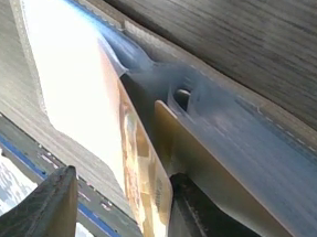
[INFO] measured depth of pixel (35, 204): 0.108 metres.
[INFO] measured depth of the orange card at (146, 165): 0.147 metres.
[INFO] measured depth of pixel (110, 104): 0.160 metres.
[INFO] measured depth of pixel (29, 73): 0.234 metres.
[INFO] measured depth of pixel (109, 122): 0.172 metres.
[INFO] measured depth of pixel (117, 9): 0.137 metres.
